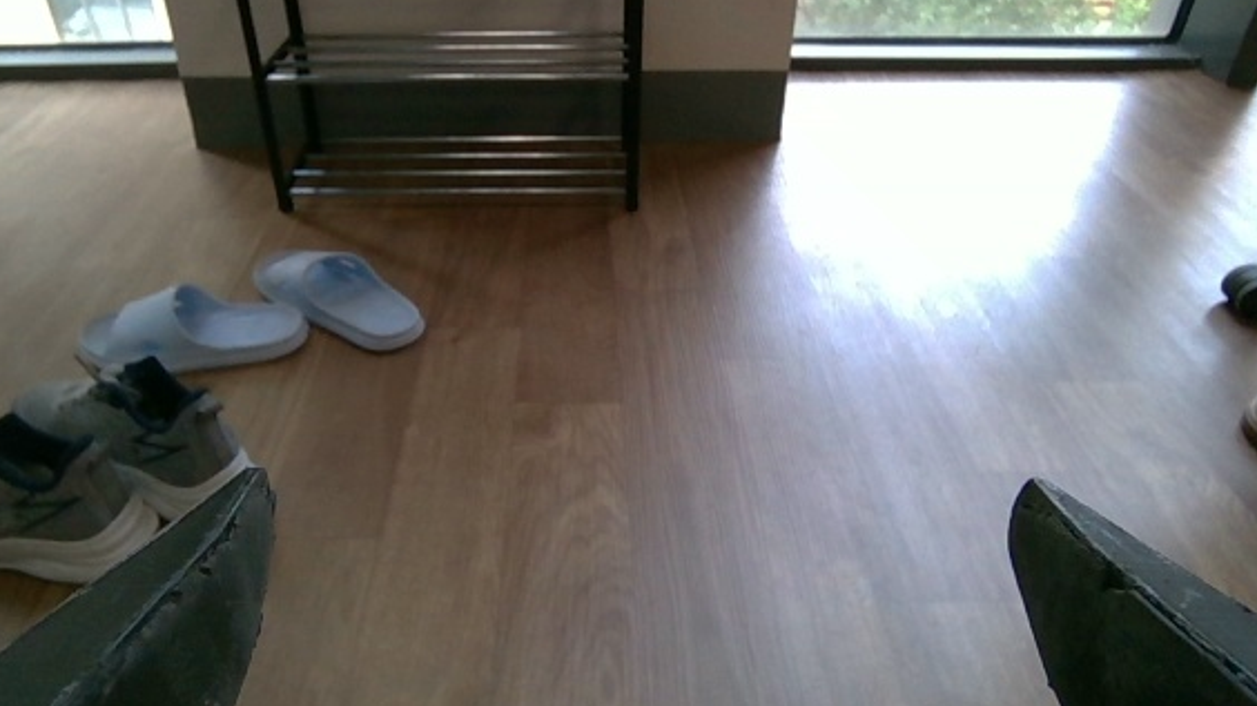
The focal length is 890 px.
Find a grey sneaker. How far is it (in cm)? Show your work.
Location: (14, 497)
Endpoints: (5, 566), (11, 417)
Size in pixels = sqrt((11 - 5)^2 + (566 - 417)^2) = 149 px
Actual size: about 11.9 cm
Distance = focal length * actual size / size in pixels = 890 * 11.9 / 149 = 71.1 cm
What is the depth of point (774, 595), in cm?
70.2
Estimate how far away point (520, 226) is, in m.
1.189
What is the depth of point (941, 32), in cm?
178.0
